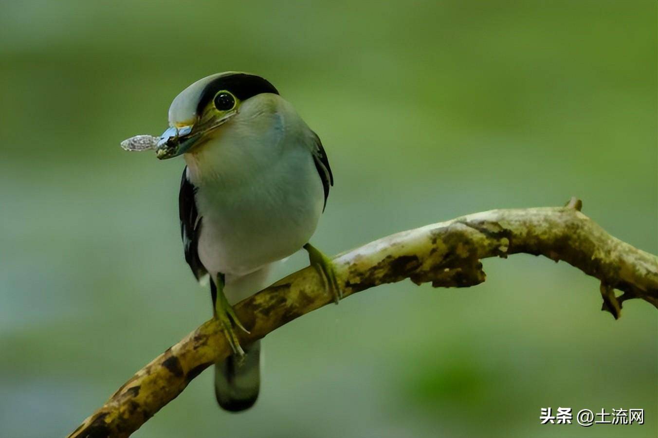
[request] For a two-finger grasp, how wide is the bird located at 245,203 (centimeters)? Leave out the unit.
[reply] 6.3
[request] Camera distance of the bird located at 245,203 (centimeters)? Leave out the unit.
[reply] 51.0
